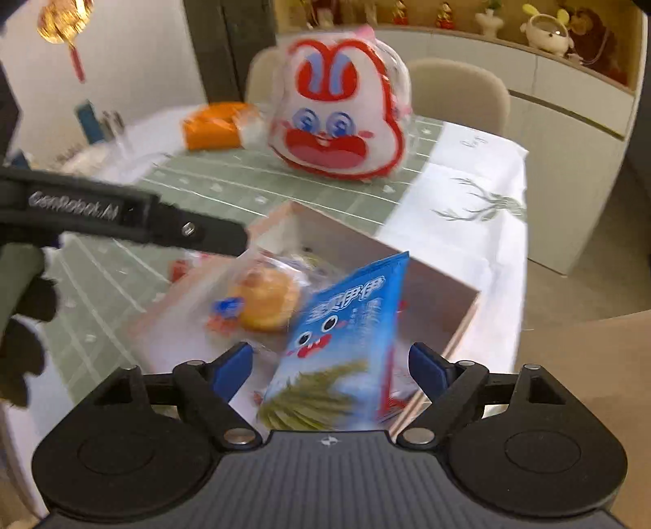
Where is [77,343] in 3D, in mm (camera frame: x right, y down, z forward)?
(-316, 87, 276)

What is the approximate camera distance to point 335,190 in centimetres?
41.1

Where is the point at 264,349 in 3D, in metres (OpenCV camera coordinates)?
(-0.053, 0.062, 0.242)

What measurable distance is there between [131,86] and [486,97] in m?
2.06

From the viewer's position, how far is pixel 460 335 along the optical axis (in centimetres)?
18.9

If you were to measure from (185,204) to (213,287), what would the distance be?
0.815 ft

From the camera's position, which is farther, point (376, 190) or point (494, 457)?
point (376, 190)

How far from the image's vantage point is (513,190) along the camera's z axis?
0.36m

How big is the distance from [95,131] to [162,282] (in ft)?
2.95

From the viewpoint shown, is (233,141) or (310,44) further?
(233,141)

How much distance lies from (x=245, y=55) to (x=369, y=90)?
1648 millimetres

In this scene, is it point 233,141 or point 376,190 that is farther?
point 233,141

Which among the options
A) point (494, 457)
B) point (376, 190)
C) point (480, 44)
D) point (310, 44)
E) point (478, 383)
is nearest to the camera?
point (494, 457)

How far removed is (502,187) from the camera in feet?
1.24

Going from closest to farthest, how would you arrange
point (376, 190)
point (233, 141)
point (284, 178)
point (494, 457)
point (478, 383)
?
point (494, 457)
point (478, 383)
point (376, 190)
point (284, 178)
point (233, 141)

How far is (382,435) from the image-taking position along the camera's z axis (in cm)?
5.7

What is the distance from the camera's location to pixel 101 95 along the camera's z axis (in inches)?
50.38

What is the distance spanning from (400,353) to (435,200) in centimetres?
22.6

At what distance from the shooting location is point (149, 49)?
1.35m

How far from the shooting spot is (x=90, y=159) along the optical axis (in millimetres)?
617

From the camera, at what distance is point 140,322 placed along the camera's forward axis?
21.5 centimetres

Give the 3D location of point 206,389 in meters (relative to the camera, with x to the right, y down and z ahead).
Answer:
(-0.033, 0.031, 0.073)

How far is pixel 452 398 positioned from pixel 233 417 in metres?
0.06
